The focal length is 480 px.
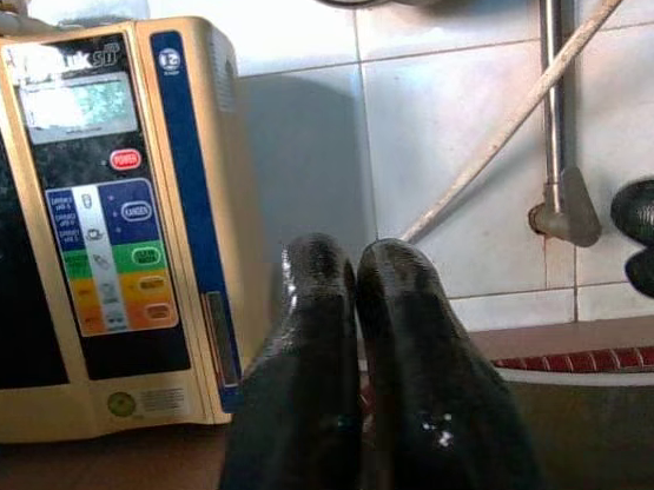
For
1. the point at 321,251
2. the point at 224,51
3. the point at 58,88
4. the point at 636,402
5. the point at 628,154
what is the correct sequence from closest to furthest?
the point at 321,251, the point at 58,88, the point at 224,51, the point at 636,402, the point at 628,154

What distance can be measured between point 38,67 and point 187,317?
0.182 m

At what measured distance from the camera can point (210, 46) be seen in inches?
11.99

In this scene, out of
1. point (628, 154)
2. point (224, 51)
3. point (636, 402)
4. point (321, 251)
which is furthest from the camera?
point (628, 154)

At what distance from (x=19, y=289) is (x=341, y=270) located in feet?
1.013

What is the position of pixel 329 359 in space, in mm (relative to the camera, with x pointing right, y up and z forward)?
(0, -16, 65)

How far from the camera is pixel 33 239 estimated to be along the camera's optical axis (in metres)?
0.308

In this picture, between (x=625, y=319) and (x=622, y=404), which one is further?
(x=625, y=319)

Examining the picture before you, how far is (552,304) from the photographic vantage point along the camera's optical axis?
48.6 cm

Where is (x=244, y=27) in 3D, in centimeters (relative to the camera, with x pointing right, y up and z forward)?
(-7.9, 20.8, 45.3)

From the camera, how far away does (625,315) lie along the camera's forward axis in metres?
0.487

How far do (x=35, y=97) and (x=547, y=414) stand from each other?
0.449 m

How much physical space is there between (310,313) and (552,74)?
366mm

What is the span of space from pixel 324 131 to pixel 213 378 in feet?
0.847

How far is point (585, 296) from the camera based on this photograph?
0.485 meters

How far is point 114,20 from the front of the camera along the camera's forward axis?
0.452 m

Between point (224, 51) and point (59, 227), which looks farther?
point (224, 51)

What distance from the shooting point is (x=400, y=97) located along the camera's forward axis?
0.462 metres

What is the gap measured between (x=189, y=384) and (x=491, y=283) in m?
0.311

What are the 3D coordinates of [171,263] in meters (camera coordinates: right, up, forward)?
(-0.102, -0.012, 0.312)

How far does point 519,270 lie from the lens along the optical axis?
482mm

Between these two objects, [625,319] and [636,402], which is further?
[625,319]

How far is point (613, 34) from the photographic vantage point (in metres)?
0.448
